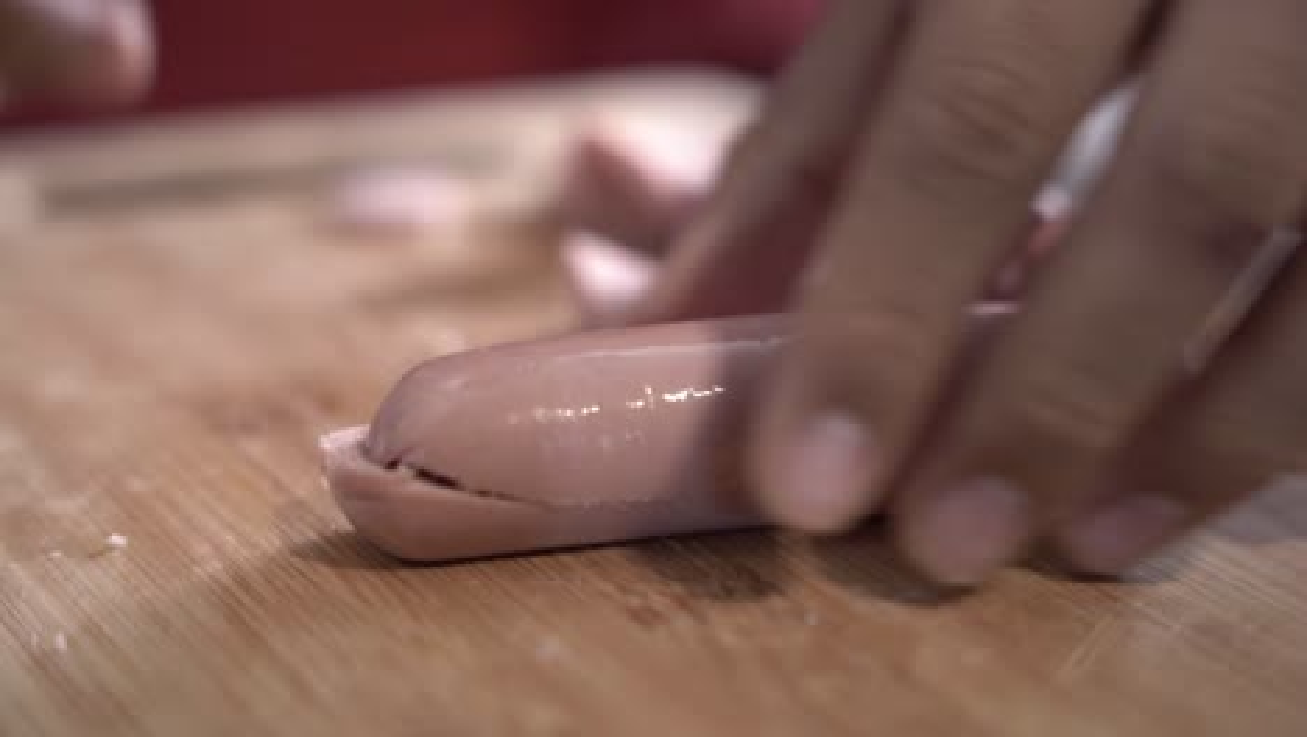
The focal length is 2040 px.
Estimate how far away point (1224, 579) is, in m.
0.234
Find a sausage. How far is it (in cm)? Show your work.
Location: (559, 445)
Opposite edges: (336, 489), (788, 339)
Span in the image = sqrt((788 - 336)^2 + (489 - 339)^2) = 476 px
Real span ≈ 5.3 cm
Depth = focal length * real span / span in the image = 2040 * 5.3 / 476 = 22.7 cm
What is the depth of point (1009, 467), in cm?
20.4
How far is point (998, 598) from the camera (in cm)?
22.6
